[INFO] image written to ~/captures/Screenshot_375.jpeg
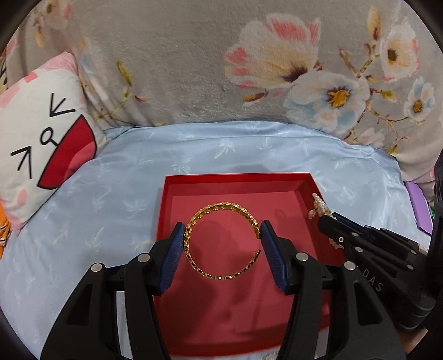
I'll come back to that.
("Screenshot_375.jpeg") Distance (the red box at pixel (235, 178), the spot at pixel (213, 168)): 68 mm
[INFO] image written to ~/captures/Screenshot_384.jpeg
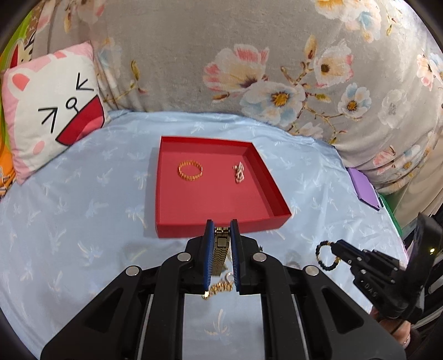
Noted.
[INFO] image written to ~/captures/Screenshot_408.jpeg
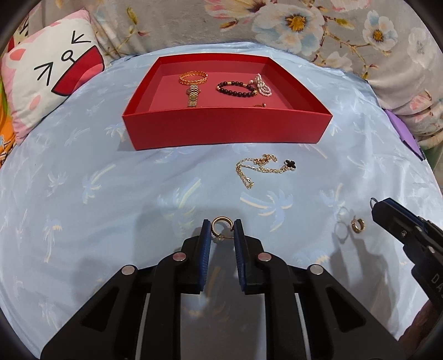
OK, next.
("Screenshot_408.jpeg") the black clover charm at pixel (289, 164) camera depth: 179 mm
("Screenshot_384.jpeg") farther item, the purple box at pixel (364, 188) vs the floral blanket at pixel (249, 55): The purple box
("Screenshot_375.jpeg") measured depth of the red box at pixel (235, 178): 265 mm
